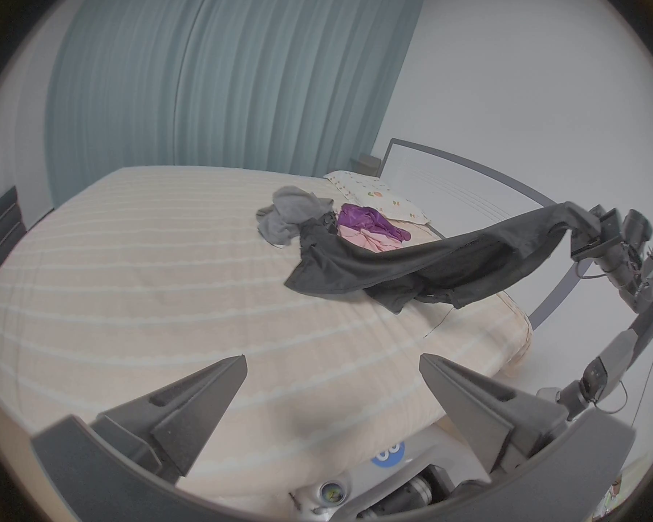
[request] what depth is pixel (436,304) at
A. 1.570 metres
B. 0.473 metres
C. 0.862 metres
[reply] B.
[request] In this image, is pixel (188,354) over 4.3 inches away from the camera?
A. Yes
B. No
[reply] A.
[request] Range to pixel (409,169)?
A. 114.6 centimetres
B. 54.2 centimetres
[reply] A.
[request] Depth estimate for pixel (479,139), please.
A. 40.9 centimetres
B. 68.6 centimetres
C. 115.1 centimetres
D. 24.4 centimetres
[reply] B.
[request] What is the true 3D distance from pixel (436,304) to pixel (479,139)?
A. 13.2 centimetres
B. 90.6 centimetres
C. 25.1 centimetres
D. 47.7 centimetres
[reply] B.
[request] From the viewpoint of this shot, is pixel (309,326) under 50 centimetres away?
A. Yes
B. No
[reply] A.
